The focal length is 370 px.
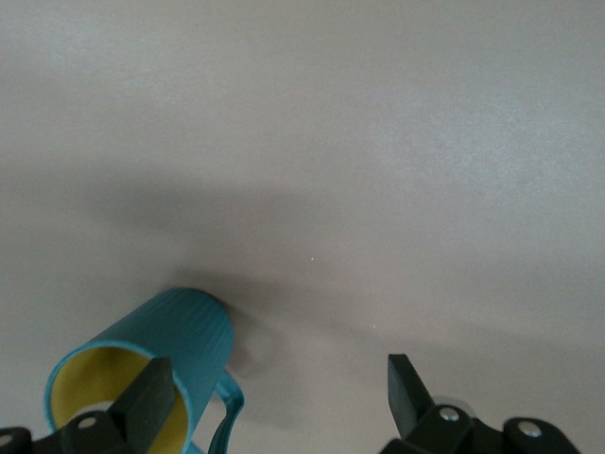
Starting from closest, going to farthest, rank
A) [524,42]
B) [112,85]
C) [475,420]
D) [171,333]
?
[475,420] < [171,333] < [524,42] < [112,85]

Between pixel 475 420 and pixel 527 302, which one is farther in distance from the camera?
pixel 527 302

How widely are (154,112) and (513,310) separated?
29.6cm

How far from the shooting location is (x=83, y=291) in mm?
285

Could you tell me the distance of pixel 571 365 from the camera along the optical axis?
0.871 feet

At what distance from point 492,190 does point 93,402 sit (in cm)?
29.6

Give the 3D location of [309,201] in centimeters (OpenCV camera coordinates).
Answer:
(0.3, -1.9, 26.2)

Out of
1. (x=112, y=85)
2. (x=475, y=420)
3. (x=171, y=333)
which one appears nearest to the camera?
(x=475, y=420)

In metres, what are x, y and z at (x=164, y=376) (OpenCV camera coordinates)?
(-0.054, 0.057, 0.139)

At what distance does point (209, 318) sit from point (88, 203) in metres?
0.128

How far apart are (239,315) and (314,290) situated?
2.38 inches

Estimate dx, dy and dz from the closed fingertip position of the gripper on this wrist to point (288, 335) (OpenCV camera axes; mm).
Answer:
(-1, 21, 114)

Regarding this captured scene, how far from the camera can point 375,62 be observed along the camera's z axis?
0.245m

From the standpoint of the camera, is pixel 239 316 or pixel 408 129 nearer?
pixel 408 129

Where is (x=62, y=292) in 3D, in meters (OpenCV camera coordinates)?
(-0.191, 0.051, 0.286)

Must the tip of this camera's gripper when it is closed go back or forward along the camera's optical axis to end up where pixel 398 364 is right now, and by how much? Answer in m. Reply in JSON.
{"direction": "back", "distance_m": 0.028}

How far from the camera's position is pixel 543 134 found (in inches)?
9.61

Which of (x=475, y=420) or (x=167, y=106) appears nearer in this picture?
(x=475, y=420)

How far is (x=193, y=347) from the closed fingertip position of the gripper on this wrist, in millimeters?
78

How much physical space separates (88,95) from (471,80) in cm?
26.8

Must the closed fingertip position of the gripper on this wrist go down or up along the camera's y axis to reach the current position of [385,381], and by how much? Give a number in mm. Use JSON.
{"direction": "down", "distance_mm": 57}

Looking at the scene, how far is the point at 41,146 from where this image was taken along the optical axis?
0.885ft

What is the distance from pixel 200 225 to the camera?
27.0cm

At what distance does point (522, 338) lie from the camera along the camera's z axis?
10.44 inches

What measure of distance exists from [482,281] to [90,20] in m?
0.334

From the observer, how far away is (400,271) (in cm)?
26.5

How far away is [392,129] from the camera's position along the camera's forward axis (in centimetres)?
25.1
